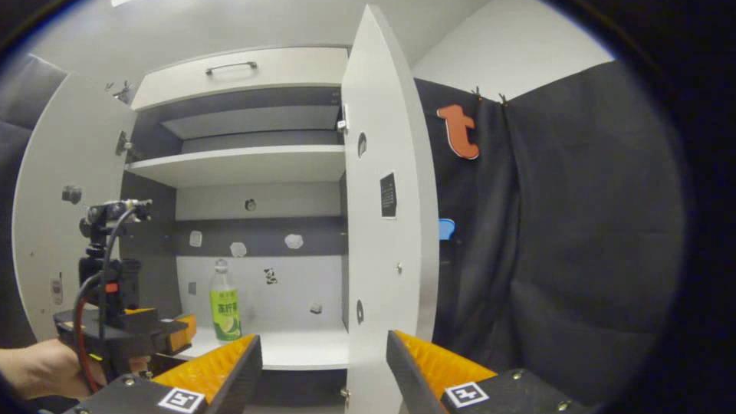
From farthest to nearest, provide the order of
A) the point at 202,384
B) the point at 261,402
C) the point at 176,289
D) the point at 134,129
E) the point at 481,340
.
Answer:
the point at 481,340
the point at 176,289
the point at 261,402
the point at 134,129
the point at 202,384

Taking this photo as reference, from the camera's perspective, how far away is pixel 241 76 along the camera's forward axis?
413mm

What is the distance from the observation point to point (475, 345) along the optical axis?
35.32 inches

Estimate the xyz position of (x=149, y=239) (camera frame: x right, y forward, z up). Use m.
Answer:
(-0.517, 0.411, -0.072)

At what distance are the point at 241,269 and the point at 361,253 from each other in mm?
461

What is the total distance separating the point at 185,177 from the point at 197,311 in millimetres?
455

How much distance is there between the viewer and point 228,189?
0.623 meters

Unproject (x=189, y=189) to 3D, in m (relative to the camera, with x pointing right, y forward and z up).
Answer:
(-0.513, 0.581, 0.074)

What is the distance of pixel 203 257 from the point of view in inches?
22.61

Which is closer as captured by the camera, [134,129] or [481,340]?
[134,129]

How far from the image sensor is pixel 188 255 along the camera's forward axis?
21.94 inches

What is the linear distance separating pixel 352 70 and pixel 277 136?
408mm

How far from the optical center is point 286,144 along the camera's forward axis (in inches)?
26.76

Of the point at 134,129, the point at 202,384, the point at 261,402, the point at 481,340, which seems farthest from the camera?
the point at 481,340

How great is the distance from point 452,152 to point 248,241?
830 millimetres

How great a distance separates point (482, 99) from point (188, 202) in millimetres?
1361

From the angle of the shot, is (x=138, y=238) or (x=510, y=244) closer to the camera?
(x=138, y=238)

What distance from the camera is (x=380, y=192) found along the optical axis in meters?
0.251

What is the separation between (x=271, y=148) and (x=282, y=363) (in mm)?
481

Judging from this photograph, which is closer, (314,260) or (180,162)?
(180,162)

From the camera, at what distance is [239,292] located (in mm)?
592

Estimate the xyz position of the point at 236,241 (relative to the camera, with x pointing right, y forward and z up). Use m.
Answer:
(-0.368, 0.612, -0.106)

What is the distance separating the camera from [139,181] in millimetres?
373
